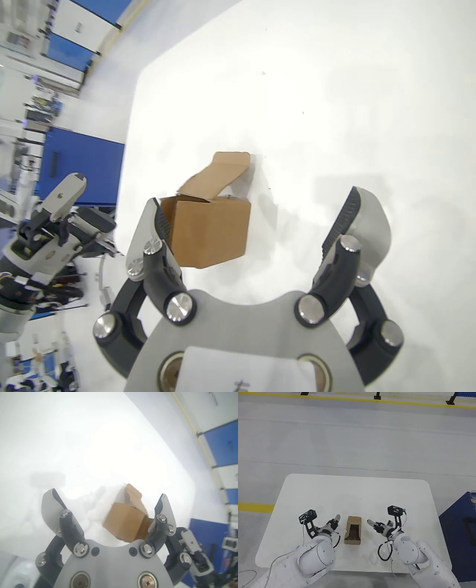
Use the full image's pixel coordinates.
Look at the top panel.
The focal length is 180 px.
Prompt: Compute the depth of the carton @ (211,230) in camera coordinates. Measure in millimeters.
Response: 208 mm

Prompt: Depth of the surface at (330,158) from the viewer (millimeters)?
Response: 210 mm

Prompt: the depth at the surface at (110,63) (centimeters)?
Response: 327 cm

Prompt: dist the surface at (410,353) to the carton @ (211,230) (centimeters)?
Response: 22 cm

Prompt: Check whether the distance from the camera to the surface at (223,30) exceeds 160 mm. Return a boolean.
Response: true

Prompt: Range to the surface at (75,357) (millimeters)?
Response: 2782 mm

